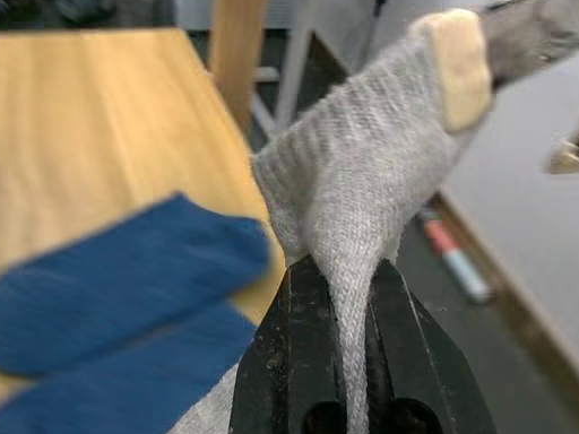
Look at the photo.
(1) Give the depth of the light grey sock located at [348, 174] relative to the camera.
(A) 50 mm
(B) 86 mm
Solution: (B)
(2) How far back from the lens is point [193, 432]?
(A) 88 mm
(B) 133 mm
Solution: (A)
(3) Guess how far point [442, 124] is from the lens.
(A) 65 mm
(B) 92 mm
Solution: (B)
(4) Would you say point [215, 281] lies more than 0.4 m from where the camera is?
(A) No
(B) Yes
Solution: (A)
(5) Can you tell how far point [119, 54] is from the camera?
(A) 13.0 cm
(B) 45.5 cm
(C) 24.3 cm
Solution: (B)
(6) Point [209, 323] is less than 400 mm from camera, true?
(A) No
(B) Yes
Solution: (B)
